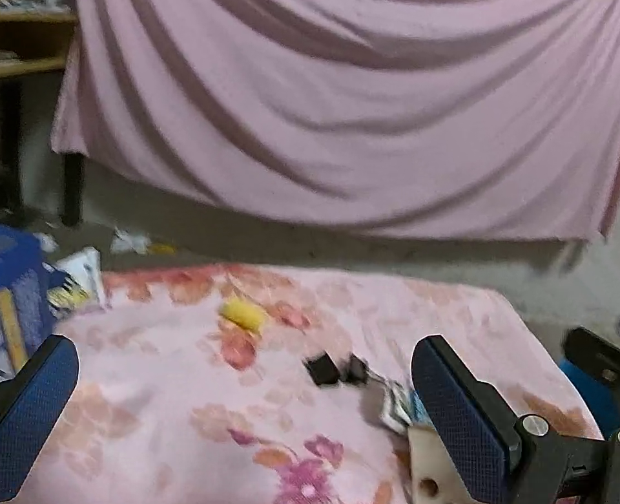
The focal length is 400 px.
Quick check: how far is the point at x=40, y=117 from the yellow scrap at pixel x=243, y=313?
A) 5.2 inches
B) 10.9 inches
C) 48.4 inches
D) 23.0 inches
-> C
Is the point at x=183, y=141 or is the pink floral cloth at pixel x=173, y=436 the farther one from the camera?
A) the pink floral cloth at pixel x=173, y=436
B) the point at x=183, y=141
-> B
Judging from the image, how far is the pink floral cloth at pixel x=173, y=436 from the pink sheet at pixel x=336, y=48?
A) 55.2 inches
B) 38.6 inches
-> B
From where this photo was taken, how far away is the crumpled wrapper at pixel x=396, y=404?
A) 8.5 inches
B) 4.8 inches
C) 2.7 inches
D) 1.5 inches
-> A
